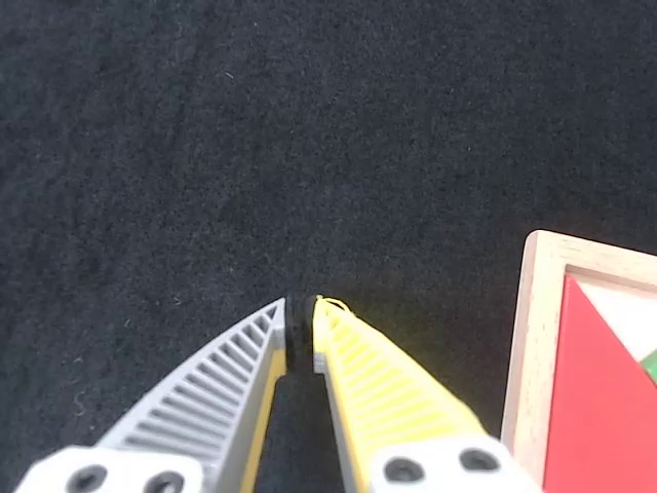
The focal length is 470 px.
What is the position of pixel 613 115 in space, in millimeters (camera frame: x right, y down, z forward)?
(108, -46, 171)

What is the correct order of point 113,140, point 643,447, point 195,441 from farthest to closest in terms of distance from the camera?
point 113,140, point 643,447, point 195,441

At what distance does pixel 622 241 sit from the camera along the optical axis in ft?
0.53

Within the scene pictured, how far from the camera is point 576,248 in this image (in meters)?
0.15

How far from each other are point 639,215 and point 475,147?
0.06 meters

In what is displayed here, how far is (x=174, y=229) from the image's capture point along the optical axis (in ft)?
0.51

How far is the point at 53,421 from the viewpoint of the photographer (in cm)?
14.0

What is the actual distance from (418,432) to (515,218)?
3.99 inches

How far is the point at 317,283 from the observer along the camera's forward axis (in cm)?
15.3

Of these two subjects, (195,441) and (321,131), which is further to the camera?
(321,131)

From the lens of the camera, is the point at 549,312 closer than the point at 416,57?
Yes

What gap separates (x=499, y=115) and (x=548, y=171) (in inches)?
1.04

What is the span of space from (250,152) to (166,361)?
7.4cm

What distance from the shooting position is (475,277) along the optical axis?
6.11 inches

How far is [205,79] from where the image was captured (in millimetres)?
169

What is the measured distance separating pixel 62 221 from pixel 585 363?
0.563 feet

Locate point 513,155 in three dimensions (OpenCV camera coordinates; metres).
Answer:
(0.070, -0.030, 0.166)

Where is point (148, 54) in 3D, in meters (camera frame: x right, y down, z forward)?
(-0.061, -0.068, 0.171)

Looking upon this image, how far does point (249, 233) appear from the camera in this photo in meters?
0.16

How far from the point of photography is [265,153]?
16.3 cm

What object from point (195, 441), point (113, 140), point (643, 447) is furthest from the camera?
point (113, 140)

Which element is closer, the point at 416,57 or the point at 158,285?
the point at 158,285

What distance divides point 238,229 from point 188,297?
0.03 m
